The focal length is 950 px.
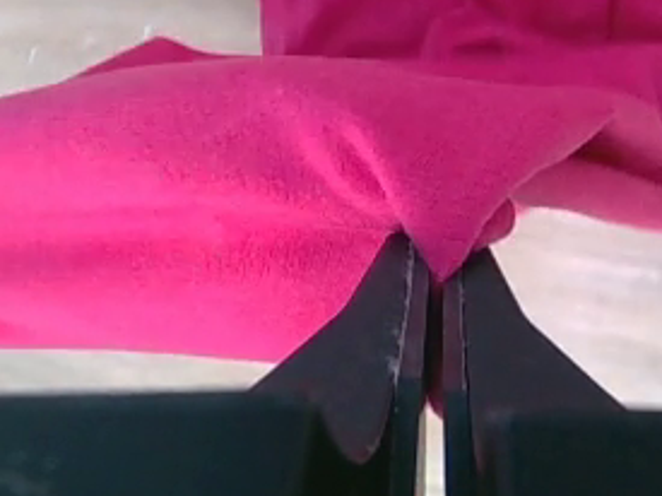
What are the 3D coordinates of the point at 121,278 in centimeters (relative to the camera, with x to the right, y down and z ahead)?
(-4.0, 0.5, 19.0)

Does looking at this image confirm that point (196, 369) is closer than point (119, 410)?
No

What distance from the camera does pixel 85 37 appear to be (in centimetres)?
42.0

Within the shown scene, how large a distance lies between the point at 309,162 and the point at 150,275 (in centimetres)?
4.6

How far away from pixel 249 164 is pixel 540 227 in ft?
0.568

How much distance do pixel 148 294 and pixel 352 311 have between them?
0.287ft

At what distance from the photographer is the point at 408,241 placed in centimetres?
13.6

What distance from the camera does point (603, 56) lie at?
0.827ft

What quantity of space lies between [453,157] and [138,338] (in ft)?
0.281

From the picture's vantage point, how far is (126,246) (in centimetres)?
18.7

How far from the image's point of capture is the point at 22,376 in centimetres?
56.5

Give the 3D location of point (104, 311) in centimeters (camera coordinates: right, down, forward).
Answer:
(-4.4, 1.2, 19.5)

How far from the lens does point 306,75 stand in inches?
6.21

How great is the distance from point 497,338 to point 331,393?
0.071 feet

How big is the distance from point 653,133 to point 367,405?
6.07 inches

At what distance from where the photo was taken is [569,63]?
0.844 ft

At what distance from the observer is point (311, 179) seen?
0.158m

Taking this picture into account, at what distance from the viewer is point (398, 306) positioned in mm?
110

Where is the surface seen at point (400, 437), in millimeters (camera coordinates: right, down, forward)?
(6, 15, 75)

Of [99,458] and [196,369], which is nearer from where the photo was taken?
[99,458]
